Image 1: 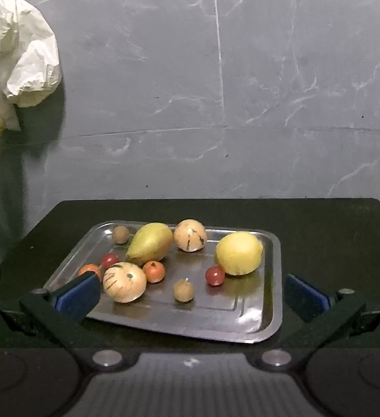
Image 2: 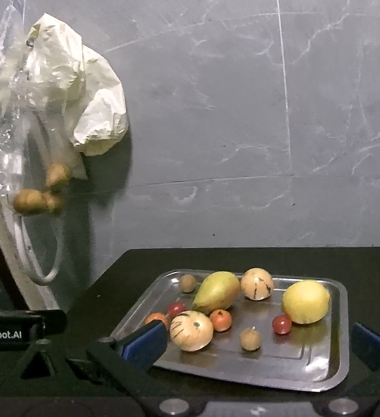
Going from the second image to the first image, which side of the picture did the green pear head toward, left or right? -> left
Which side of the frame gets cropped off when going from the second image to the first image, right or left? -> left
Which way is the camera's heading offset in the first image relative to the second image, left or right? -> right
